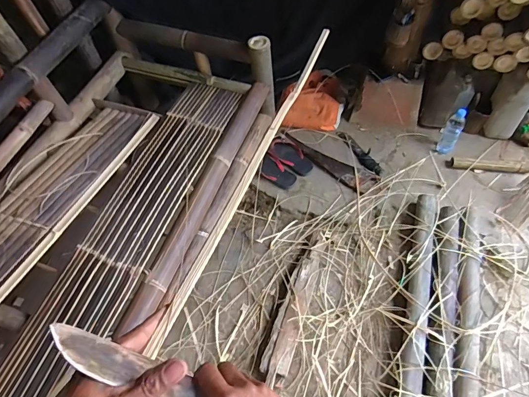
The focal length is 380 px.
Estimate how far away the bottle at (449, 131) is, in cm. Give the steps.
Endpoints: (464, 107), (439, 153)
True size: about 21.2 cm
Size in the image = sqrt((464 - 439)^2 + (153 - 107)^2) = 52 px
Distance = focal length * true size / size in the image = 380 * 21.2 / 52 = 154.9 cm
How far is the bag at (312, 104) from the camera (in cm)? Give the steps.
Endpoints: (281, 98), (342, 98)
True size: about 27.1 cm
Size in the image = 342 - 281 = 61 px
Distance = focal length * true size / size in the image = 380 * 27.1 / 61 = 168.8 cm
